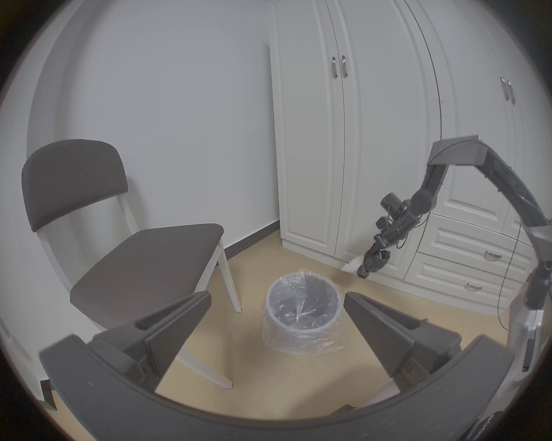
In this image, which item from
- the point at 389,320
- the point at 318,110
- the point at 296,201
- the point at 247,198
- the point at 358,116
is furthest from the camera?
the point at 247,198

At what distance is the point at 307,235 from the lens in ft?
3.00

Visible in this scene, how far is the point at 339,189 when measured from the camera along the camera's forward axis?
67.8 centimetres

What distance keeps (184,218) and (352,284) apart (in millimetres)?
972

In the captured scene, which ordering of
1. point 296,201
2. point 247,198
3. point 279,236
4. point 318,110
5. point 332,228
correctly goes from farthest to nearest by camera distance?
point 279,236
point 247,198
point 296,201
point 332,228
point 318,110

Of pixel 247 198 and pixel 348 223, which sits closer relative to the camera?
pixel 348 223

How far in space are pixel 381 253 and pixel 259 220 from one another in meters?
0.90

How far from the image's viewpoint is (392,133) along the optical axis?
440 mm

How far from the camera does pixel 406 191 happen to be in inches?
18.98

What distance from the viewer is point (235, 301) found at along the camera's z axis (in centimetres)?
58.2

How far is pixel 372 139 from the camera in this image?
1.643ft

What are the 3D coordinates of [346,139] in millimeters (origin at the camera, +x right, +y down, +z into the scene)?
(310, -361, 568)

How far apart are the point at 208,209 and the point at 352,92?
93.0 cm

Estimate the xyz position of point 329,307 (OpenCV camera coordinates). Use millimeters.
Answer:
(166, 269, 409)

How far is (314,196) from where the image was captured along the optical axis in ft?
2.57

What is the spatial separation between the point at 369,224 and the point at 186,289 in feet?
2.40

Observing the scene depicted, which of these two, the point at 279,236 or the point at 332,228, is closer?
the point at 332,228

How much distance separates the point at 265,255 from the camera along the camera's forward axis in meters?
1.03

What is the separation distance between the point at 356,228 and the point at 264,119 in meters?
0.95

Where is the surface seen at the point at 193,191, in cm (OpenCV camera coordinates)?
(-43.6, -16.0, 72.4)

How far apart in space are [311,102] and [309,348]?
0.96m

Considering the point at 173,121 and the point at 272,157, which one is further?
the point at 272,157

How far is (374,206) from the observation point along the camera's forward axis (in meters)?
0.59
